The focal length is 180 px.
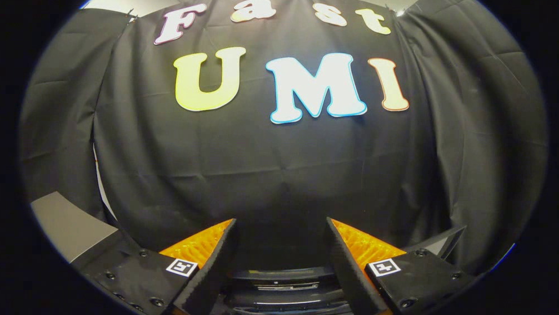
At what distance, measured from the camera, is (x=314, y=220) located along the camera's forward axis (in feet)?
2.14

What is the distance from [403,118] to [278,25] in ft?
2.46

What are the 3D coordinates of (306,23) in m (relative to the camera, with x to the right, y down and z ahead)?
(0.117, -0.710, 0.611)

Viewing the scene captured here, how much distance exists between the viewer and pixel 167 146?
639mm

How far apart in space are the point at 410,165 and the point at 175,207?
107.5 centimetres

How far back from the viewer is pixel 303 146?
63.1 cm

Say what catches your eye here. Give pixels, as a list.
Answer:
- washing machine (281,299)

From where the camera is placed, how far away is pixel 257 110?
25.19 inches

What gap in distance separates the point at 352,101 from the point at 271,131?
325mm

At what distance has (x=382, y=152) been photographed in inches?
25.57

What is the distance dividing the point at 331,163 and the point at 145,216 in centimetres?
86.9

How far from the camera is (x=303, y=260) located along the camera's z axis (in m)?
0.68

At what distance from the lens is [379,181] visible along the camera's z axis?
0.66m

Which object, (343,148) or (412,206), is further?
(412,206)

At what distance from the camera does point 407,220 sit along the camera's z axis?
0.74m

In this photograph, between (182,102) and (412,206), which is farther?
(412,206)

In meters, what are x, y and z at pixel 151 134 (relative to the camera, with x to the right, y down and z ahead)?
(-0.542, -0.102, 0.625)
